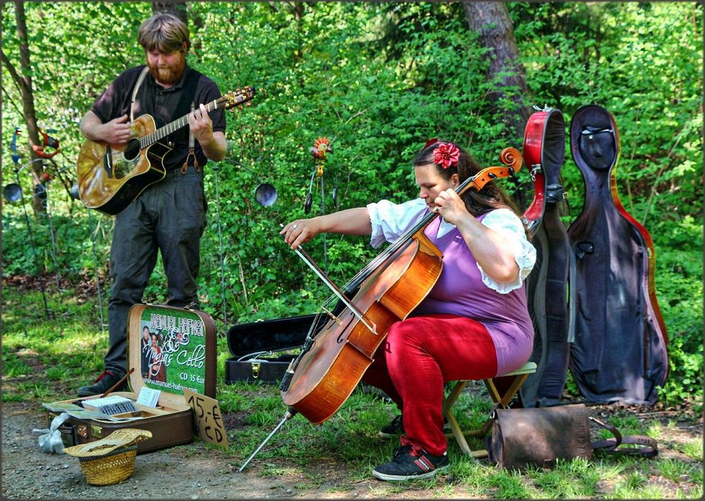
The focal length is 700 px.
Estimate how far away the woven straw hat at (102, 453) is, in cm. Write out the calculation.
Edges: (78, 460), (152, 434)
Actual size ≈ 30.3 cm
Apparent size = √((152 - 78)² + (460 - 434)²) = 78 px
Depth = focal length × actual size / apparent size = 700 × 30.3 / 78 = 271.9 cm
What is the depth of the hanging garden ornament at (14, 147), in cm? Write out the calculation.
Edges: (15, 127), (17, 166)
Actual size ≈ 30.1 cm
Apparent size = √((17 - 15)² + (166 - 127)²) = 39 px
Depth = focal length × actual size / apparent size = 700 × 30.1 / 39 = 540.3 cm
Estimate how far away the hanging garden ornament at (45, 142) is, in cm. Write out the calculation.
Edges: (39, 128), (51, 158)
Actual size ≈ 23.5 cm
Apparent size = √((51 - 39)² + (158 - 128)²) = 32 px
Depth = focal length × actual size / apparent size = 700 × 23.5 / 32 = 514.1 cm
